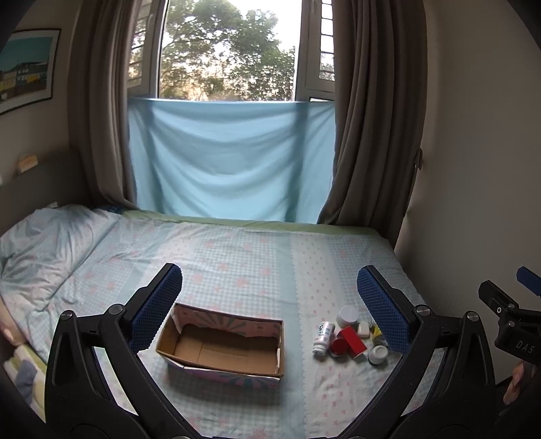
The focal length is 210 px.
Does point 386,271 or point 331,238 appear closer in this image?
point 386,271

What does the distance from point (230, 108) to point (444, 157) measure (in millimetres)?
1147

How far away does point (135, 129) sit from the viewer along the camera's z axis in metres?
1.076

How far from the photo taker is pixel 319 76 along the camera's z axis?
3.173 feet

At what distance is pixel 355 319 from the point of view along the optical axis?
56.0 centimetres

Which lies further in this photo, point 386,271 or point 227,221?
point 227,221

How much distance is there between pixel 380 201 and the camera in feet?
3.525

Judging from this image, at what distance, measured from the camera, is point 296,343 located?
1.738 ft

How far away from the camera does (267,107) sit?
41.46 inches

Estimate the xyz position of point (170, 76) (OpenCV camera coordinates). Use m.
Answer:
(-0.610, -0.798, 0.983)

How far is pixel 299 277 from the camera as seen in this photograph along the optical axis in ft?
2.538

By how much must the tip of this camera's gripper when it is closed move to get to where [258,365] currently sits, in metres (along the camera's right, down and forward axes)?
(-0.034, 0.407, 0.324)

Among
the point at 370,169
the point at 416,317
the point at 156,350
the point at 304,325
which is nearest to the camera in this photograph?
the point at 416,317

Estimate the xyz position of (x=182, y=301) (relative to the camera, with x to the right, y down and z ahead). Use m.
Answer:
(-0.308, 0.330, 0.626)

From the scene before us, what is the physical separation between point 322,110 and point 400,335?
116.7 cm

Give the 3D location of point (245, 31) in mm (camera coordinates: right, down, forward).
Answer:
(-144, -1005, 871)

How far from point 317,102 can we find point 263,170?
0.506 metres

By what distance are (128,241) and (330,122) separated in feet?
4.084

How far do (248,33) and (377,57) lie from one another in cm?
71.5

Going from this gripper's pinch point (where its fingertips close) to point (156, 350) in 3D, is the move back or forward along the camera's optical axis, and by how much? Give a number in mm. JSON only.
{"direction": "forward", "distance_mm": 238}

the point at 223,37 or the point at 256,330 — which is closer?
the point at 256,330

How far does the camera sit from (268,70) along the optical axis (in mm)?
990

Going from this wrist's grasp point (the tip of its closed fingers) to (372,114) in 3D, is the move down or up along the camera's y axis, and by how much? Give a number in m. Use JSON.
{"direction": "up", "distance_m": 0.460}

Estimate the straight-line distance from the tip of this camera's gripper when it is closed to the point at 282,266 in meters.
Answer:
0.724

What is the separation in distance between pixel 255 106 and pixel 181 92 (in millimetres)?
470

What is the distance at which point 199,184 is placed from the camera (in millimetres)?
1239

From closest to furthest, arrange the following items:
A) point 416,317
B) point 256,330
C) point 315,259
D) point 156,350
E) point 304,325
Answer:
point 416,317 < point 156,350 < point 256,330 < point 304,325 < point 315,259
